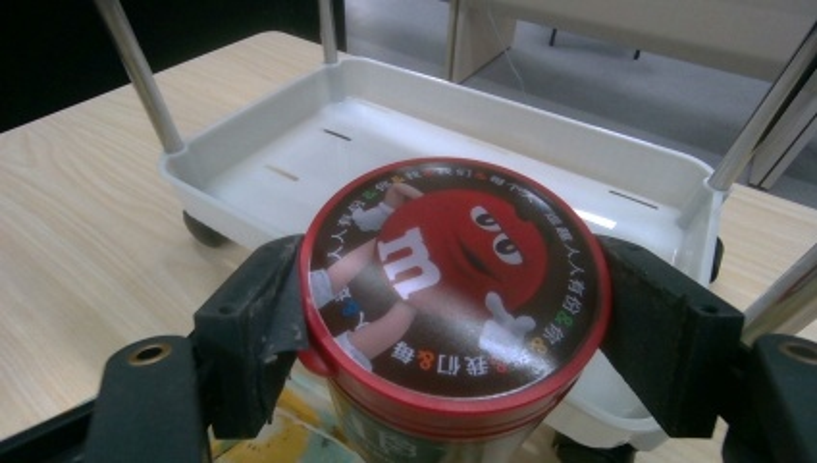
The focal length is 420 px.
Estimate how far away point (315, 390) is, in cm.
20.6
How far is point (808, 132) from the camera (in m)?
1.208
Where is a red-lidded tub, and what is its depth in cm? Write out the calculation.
Position in the image: (455, 278)
Opposite edges: (305, 309), (607, 309)
Apparent size = 607 - 305 = 302 px
Real size ~ 5.7 cm
Distance from the camera = focal length * real size / apparent size = 420 * 5.7 / 302 = 7.9 cm
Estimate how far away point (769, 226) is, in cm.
34.6
